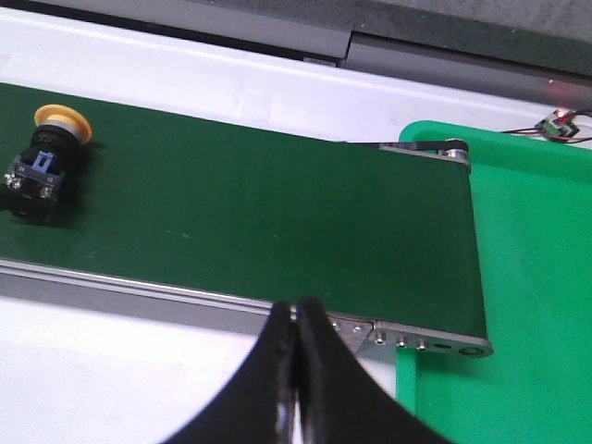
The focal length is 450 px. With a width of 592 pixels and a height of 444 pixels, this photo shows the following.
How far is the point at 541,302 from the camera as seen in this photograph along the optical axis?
0.392m

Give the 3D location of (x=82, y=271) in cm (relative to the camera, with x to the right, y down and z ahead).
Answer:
(-13.4, 3.8, 29.3)

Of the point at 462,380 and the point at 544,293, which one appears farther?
the point at 544,293

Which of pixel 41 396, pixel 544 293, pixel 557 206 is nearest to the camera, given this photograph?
pixel 41 396

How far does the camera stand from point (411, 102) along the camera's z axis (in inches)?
20.15

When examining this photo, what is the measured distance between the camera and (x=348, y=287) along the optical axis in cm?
30.9

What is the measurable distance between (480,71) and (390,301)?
0.335 meters

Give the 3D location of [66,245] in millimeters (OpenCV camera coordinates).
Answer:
(-148, 22, 300)

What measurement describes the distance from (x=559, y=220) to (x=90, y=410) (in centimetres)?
43.5

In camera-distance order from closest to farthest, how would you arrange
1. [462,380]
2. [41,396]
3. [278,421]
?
[278,421], [41,396], [462,380]

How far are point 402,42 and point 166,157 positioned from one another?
30.6cm

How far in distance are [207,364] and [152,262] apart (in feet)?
0.309

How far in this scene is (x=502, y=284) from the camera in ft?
1.304

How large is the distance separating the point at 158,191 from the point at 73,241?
6.5 cm

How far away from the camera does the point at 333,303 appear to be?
0.301m

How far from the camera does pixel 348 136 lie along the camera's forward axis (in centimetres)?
47.2

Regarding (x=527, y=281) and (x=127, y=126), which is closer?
(x=127, y=126)

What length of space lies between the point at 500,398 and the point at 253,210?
23.2 cm

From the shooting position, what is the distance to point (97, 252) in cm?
30.1

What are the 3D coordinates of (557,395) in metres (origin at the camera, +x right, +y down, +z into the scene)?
(0.202, 0.140, 0.350)

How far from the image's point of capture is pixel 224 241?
0.316 m

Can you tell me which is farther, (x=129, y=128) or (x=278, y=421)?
(x=129, y=128)

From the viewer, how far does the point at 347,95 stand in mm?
506
